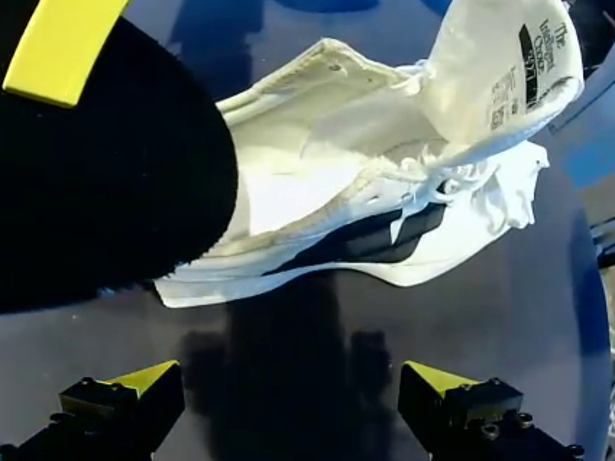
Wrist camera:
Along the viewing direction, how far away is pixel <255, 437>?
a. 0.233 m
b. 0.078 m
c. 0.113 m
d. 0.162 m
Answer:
d.
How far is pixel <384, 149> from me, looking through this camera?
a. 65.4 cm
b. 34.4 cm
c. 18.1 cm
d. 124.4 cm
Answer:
c.
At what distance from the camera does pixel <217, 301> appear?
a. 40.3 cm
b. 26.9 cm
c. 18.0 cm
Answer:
c.
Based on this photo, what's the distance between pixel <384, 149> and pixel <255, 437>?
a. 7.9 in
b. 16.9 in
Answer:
a.
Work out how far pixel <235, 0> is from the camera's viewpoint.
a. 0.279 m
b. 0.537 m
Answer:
a.
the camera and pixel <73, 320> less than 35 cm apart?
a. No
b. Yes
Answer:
b.
